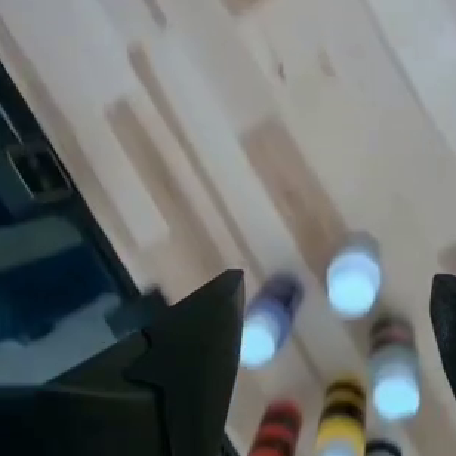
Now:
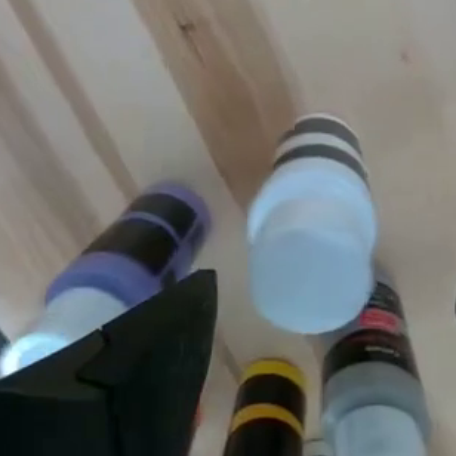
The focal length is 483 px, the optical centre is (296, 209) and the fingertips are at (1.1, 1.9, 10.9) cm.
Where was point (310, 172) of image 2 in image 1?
[350, 256]
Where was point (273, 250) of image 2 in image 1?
[334, 299]
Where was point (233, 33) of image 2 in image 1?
[310, 194]
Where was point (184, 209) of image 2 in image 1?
[289, 286]
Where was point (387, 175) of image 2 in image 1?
[393, 258]
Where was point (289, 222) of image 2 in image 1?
[340, 282]
